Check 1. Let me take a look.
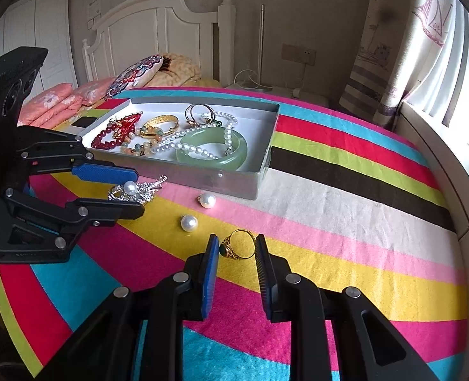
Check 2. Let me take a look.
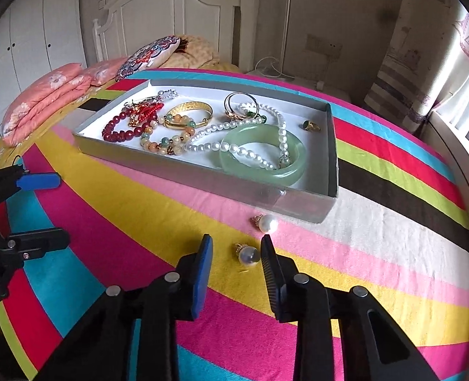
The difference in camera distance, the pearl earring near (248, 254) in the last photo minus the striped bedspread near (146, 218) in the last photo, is -2.5 centimetres.
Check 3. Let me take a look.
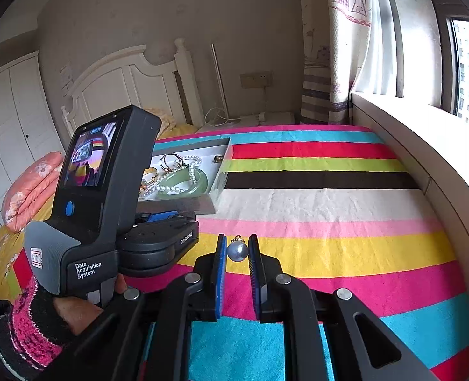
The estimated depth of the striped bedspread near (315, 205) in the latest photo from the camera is 22.1 centimetres.
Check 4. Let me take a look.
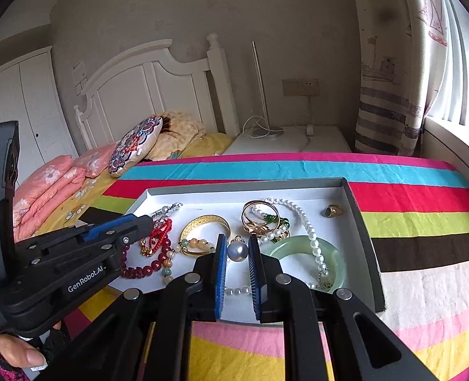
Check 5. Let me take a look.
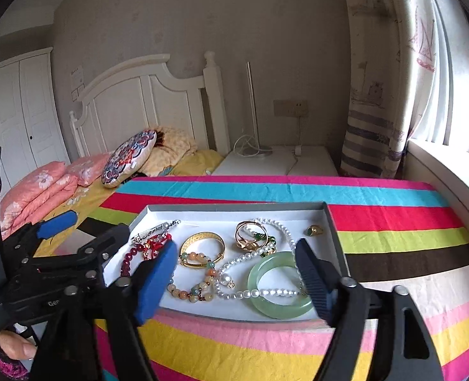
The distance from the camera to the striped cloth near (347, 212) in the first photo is 16.9 centimetres.
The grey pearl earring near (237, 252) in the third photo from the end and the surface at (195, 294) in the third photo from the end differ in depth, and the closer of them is the surface at (195, 294) in the third photo from the end.
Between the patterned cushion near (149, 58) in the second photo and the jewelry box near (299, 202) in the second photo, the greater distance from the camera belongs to the patterned cushion.
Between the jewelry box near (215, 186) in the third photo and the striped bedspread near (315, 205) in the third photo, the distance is 12.4 centimetres.
